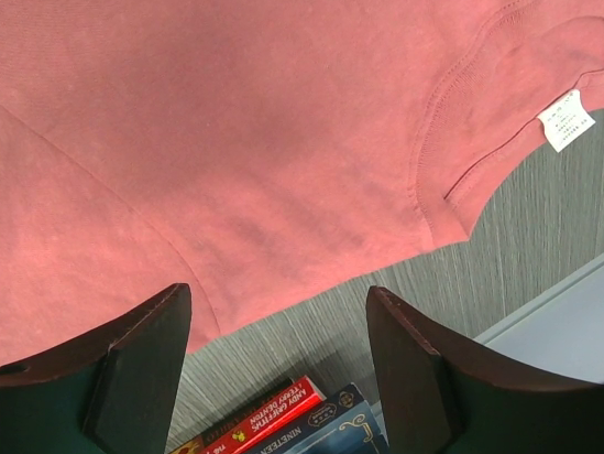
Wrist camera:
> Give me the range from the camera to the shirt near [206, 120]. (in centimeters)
18.3
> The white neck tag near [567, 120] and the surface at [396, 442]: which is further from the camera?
white neck tag near [567, 120]
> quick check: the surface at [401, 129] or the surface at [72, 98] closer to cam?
surface at [72, 98]
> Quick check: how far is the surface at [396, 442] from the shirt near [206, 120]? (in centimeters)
14.0
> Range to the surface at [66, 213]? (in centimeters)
17.5
